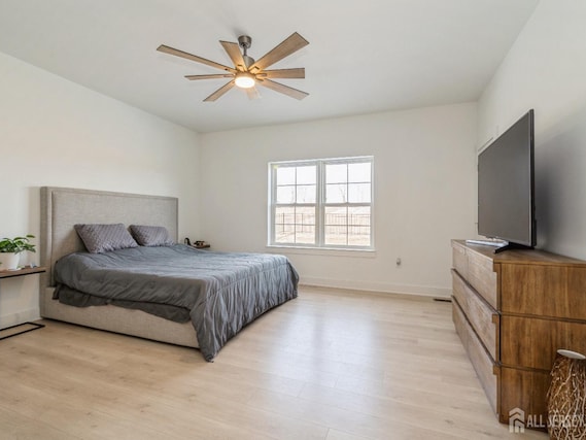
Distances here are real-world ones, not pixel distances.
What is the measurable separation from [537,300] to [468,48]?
238 centimetres

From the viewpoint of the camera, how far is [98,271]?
115 inches

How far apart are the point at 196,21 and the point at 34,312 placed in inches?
132

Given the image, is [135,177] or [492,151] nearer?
[492,151]

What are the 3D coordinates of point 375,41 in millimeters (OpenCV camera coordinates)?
(725, -1575, 2705)

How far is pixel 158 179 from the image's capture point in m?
4.77

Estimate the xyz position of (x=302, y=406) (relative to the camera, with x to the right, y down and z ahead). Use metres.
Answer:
(0.05, 1.10, 1.80)

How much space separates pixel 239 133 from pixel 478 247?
14.0ft

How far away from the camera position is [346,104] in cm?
421

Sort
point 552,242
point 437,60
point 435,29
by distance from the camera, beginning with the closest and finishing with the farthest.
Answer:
point 552,242 → point 435,29 → point 437,60

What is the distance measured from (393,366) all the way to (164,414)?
1.59 meters

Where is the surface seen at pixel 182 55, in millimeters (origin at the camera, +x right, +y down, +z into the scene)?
(-835, -1245, 2289)

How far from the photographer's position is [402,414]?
1734mm

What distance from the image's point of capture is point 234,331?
8.94ft

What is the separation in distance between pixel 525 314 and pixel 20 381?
313 centimetres

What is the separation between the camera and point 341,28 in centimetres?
252

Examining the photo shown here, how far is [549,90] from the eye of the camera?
2125 millimetres

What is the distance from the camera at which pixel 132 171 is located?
14.2 ft

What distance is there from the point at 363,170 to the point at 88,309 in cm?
396

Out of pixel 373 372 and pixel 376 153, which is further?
pixel 376 153

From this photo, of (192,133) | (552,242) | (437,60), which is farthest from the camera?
(192,133)

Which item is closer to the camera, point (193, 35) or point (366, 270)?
point (193, 35)

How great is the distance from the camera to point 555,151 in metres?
2.05
